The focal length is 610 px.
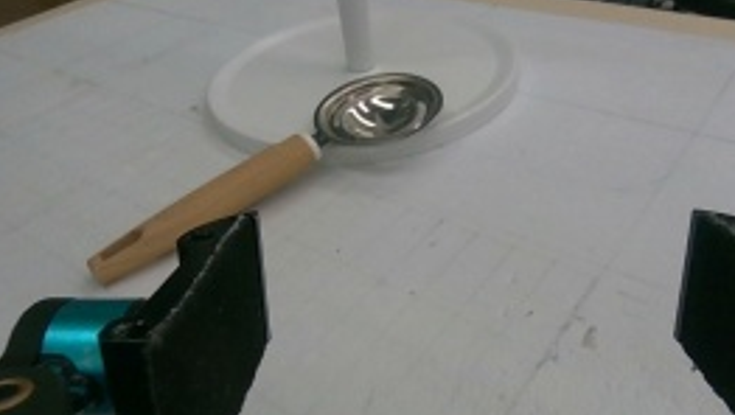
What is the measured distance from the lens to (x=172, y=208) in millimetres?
299

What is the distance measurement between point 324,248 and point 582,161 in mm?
143

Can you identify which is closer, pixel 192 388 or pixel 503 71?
pixel 192 388

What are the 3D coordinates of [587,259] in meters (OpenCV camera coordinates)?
(0.096, 0.023, 0.258)

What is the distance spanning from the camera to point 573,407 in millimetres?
203

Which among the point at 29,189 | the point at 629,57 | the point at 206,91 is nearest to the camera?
the point at 29,189

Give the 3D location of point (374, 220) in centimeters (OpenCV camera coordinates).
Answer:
(0.4, 0.6, 30.0)

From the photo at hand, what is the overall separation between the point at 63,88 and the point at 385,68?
256 millimetres

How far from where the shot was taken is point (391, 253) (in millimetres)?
279

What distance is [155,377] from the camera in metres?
0.07

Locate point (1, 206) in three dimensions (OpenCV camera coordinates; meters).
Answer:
(-0.206, -0.001, 0.358)

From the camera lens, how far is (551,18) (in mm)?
472

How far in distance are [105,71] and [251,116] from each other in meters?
0.19

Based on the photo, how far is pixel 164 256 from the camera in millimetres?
298

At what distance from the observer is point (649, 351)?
0.707ft

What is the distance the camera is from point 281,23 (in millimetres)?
539

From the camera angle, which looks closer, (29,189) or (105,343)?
(105,343)

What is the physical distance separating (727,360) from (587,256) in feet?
0.59

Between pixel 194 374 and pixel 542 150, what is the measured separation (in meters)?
0.28

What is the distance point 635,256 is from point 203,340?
8.83 inches

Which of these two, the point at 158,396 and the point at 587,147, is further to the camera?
the point at 587,147

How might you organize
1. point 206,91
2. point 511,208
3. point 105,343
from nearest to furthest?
point 105,343
point 511,208
point 206,91

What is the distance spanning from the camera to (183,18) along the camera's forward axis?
57.9 centimetres
